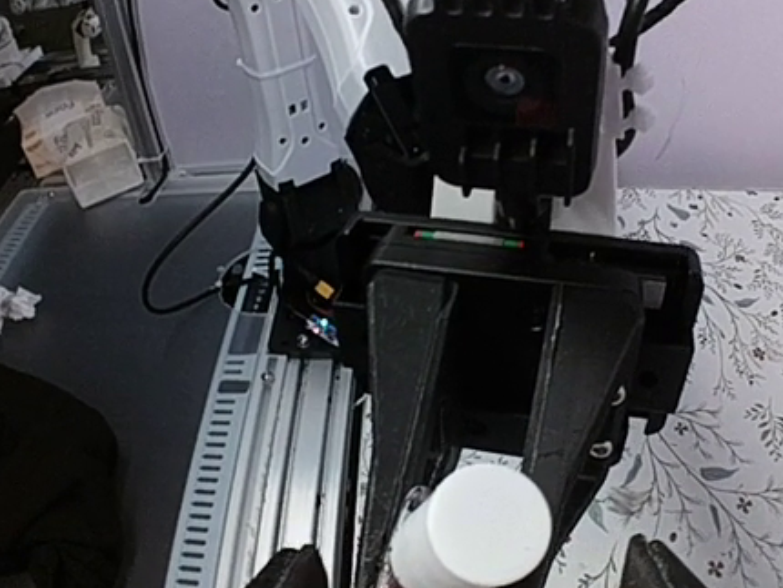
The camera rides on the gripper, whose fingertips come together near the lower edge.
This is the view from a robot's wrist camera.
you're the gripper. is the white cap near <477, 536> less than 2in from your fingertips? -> Yes
